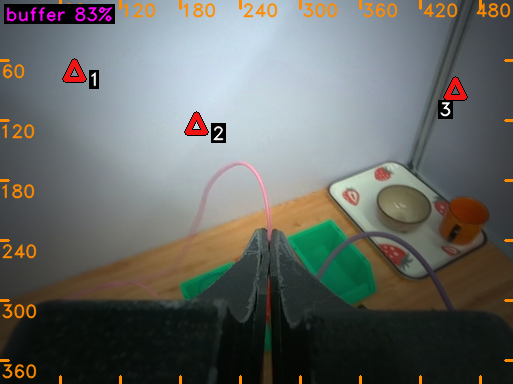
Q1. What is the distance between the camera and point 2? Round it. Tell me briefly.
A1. Estimated at 69 centimetres.

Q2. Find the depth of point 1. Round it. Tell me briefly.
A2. 55 centimetres or so.

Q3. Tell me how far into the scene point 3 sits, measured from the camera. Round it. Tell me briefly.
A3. Around 85 centimetres.

